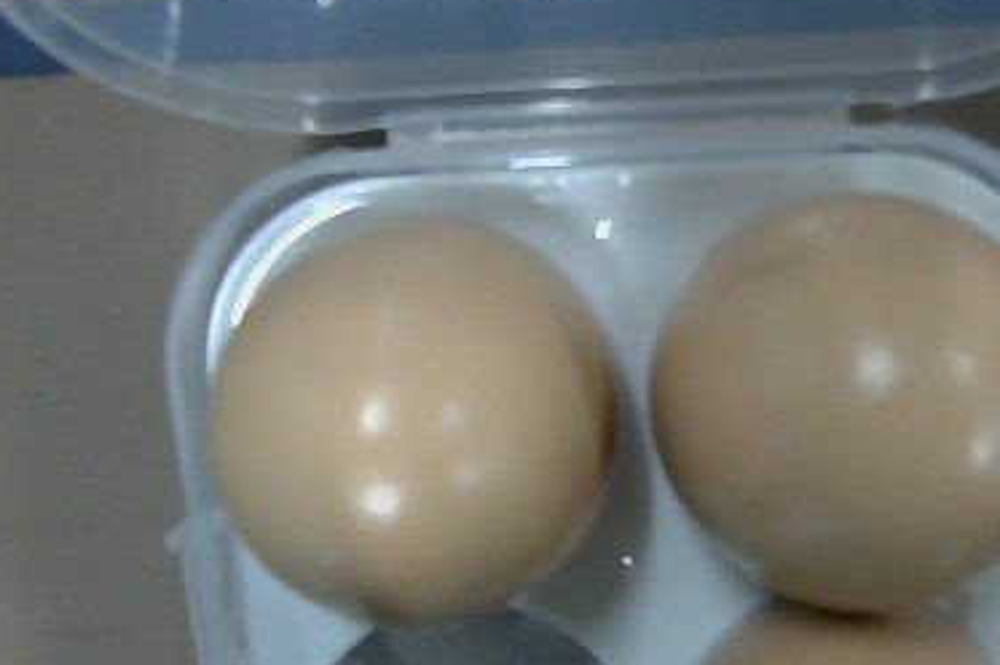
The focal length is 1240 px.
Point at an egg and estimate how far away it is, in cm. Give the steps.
Location: (416, 387)
Opposite edges: (213, 422), (615, 422)
Apparent size = 615 - 213 = 402 px
Real size ≈ 3.9 cm
Distance = focal length · real size / apparent size = 1240 · 3.9 / 402 = 12.0 cm
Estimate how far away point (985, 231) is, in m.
0.122
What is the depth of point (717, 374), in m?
0.117
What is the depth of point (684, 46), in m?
0.160
